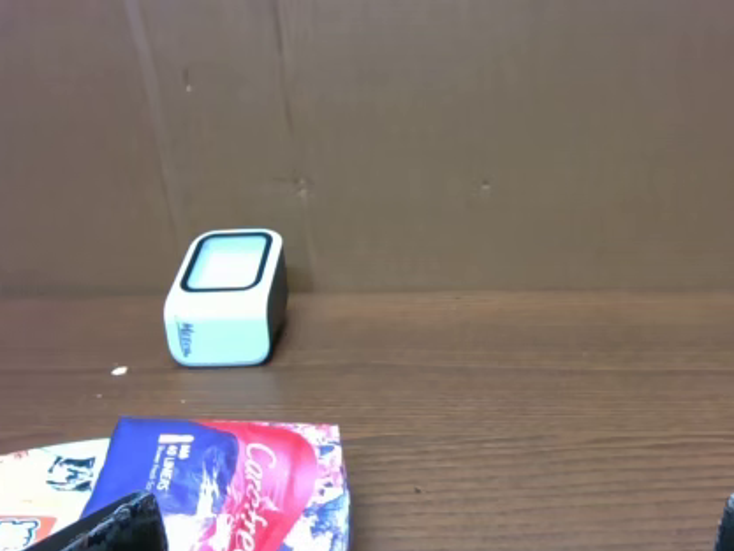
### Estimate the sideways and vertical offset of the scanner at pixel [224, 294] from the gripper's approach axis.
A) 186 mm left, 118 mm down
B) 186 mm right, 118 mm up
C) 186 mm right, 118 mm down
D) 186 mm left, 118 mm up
A) 186 mm left, 118 mm down

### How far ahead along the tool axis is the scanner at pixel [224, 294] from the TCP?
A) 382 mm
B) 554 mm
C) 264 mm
A) 382 mm

